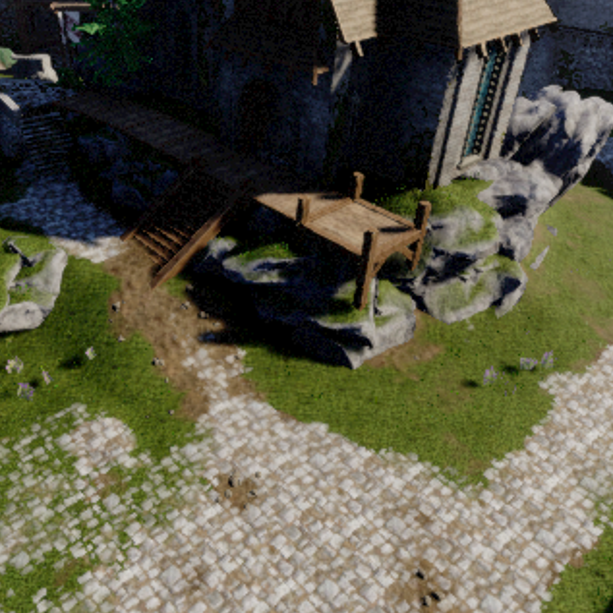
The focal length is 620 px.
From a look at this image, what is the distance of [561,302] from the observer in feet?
89.3

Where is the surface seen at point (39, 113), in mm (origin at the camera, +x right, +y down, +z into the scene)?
(-14347, -10396, 30677)

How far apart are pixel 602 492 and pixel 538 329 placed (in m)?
7.27

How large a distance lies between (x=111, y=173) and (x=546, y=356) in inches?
756

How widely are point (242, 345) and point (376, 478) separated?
6527mm

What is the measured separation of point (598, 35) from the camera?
5195 centimetres

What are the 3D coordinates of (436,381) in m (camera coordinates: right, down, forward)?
(4.28, 2.51, 22.85)

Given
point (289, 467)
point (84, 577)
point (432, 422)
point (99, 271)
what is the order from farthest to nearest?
1. point (99, 271)
2. point (432, 422)
3. point (289, 467)
4. point (84, 577)

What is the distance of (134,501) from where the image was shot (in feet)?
57.1

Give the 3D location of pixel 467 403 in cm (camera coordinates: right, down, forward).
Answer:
(513, 311, 2221)

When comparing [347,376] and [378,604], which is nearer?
[378,604]

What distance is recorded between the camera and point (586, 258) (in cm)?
3012

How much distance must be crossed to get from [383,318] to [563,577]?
9.36 meters

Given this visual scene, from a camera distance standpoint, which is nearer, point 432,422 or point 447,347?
point 432,422

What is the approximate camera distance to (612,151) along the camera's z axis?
40.8 m

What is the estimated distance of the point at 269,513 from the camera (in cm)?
1778

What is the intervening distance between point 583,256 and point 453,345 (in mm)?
9540

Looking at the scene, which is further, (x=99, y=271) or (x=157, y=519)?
(x=99, y=271)

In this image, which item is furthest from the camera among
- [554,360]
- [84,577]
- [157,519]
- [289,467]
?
[554,360]

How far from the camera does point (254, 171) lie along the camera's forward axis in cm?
2597

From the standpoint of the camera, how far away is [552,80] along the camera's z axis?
5602 centimetres

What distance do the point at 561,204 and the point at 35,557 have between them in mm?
29323

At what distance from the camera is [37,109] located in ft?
102
